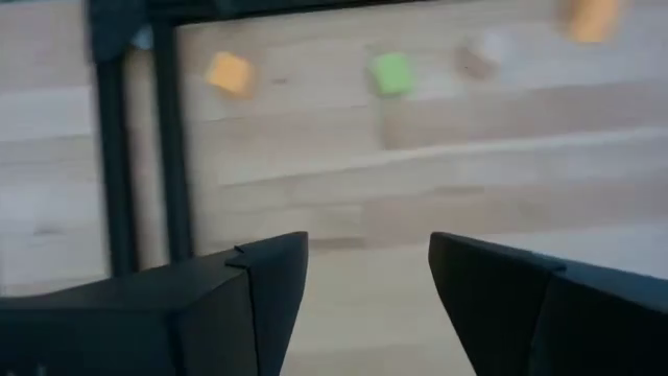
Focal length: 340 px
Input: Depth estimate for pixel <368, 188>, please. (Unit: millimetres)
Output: 367 mm.
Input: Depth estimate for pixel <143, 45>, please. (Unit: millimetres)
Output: 351 mm.
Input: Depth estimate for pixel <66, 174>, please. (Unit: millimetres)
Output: 361 mm.
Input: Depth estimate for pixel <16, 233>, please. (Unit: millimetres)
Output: 359 mm.
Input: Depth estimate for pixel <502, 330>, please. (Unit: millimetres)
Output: 73 mm.
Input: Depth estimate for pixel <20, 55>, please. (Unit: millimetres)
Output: 363 mm.
